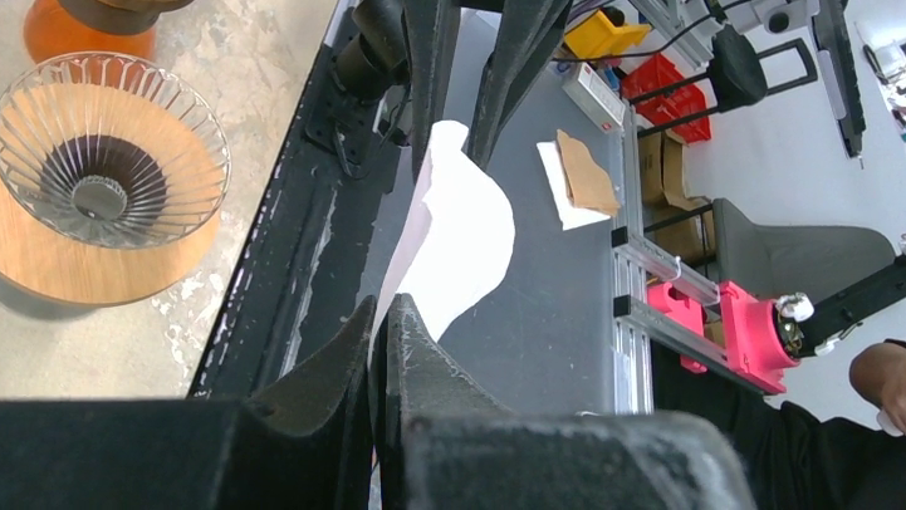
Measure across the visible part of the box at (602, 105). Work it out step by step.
True size ~ 12.7 cm
Edges: (571, 72), (623, 127)
Size in the image = sqrt((623 - 571)**2 + (127 - 72)**2) = 76 px
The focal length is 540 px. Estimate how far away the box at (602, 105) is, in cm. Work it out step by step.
Depth = focal length * true size / size in the image = 540 * 12.7 / 76 = 90.2 cm
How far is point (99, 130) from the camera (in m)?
0.272
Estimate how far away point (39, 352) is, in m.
0.351
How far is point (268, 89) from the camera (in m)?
0.534
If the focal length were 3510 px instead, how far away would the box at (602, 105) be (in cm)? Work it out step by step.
Depth = focal length * true size / size in the image = 3510 * 12.7 / 76 = 586.5 cm
